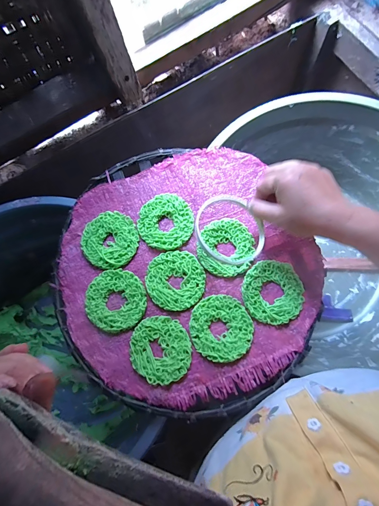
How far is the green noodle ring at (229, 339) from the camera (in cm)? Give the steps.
Edges: (221, 294), (221, 363)
Actual size: about 8.7 cm
Size in pixels = 363 - 294 = 69 px
Focal length: about 270 px
Distance from the camera = focal length * actual size / size in pixels = 270 * 8.7 / 69 = 34.0 cm
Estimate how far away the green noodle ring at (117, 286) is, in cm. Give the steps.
Edges: (115, 269), (115, 334)
Actual size: about 8.4 cm
Size in pixels = 334 - 269 = 65 px
Distance from the camera = focal length * actual size / size in pixels = 270 * 8.4 / 65 = 34.9 cm
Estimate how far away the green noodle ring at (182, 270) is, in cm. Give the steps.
Edges: (144, 280), (205, 280)
Actual size: about 8.2 cm
Size in pixels = 205 - 144 = 61 px
Distance from the camera = focal length * actual size / size in pixels = 270 * 8.2 / 61 = 36.3 cm
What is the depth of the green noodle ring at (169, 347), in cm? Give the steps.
Edges: (161, 315), (161, 386)
Actual size: about 8.8 cm
Size in pixels = 386 - 315 = 71 px
Distance from the camera = focal length * actual size / size in pixels = 270 * 8.8 / 71 = 33.5 cm
